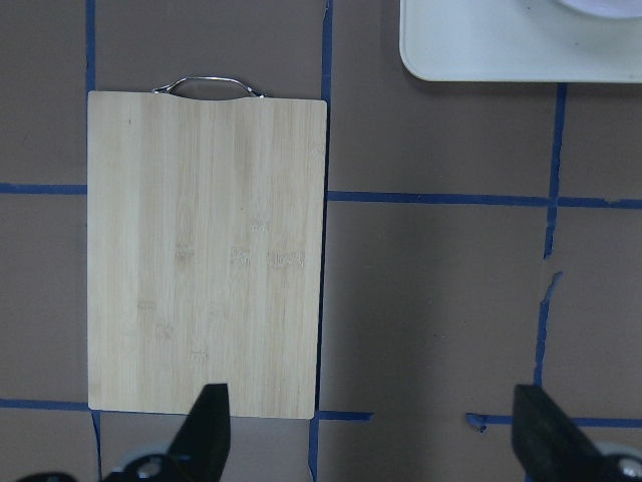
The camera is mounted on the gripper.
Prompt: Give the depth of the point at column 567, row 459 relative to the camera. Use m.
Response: About 0.107 m

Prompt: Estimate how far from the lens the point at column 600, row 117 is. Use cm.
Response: About 46.4 cm

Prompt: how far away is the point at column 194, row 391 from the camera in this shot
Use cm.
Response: About 49.9 cm

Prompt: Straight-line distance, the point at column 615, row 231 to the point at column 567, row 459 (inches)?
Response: About 17.5 in

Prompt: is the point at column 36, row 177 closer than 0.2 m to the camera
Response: No

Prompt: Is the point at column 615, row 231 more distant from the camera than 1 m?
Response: No

